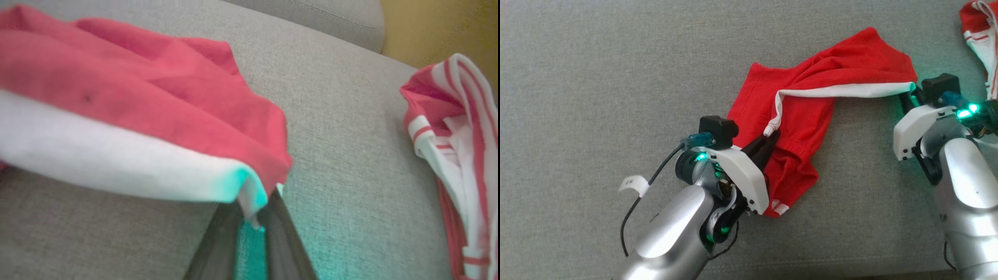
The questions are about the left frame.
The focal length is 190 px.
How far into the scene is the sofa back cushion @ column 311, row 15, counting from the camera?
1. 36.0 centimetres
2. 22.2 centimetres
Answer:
1
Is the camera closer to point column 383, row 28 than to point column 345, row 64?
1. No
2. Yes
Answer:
1
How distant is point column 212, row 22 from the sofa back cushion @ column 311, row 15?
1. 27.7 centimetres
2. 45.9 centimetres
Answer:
1
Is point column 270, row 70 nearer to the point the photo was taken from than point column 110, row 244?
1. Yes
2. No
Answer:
2
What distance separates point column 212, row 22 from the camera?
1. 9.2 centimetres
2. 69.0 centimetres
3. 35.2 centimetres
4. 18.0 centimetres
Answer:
4
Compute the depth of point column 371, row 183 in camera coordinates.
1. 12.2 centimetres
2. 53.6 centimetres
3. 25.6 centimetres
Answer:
1
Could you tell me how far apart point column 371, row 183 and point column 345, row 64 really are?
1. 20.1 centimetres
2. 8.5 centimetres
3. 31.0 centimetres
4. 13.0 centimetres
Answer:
4
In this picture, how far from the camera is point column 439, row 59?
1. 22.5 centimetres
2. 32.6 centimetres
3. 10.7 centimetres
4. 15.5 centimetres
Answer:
2
